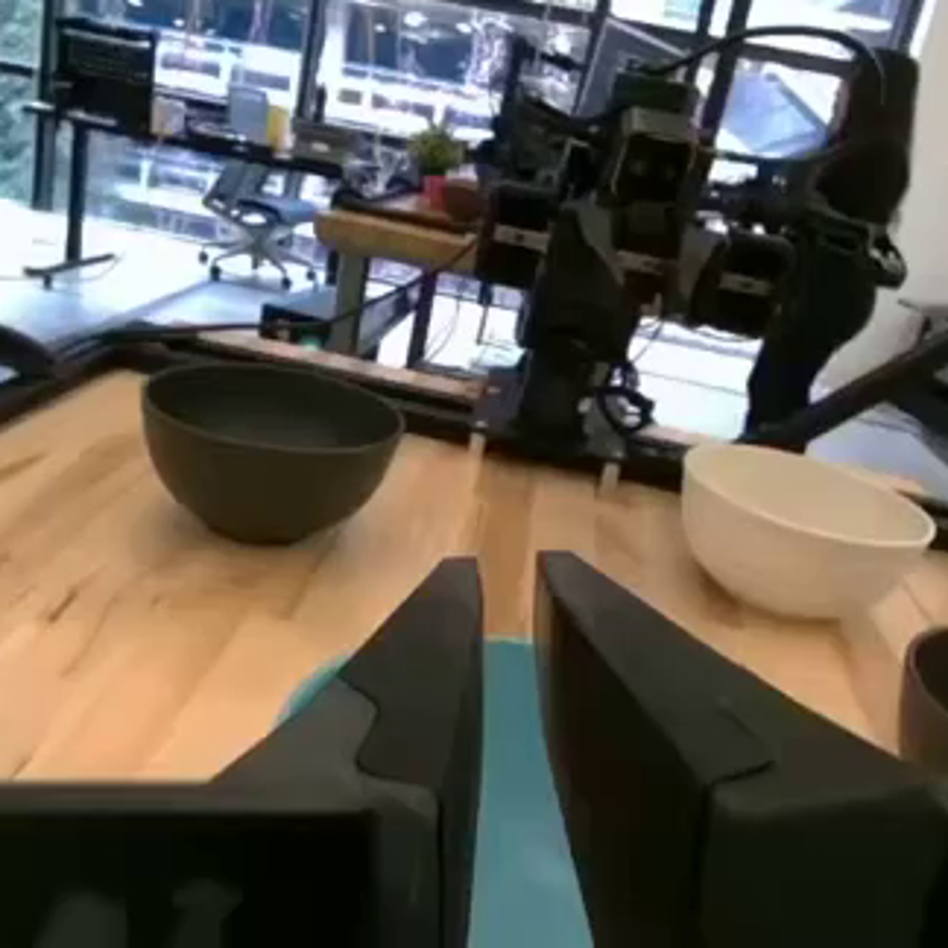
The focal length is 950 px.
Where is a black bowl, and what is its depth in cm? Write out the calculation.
Location: (294, 475)
Edges: (150, 454), (393, 454)
Span in pixels = 393 − 150 = 243 px
Physical span ≈ 13.0 cm
Distance from the camera = focal length × physical span / span in pixels = 950 × 13.0 / 243 = 50.8 cm
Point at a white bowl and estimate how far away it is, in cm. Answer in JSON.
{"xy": [806, 536], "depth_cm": 51.6}
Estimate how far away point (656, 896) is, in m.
0.067
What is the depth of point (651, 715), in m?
0.067
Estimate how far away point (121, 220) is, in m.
5.260
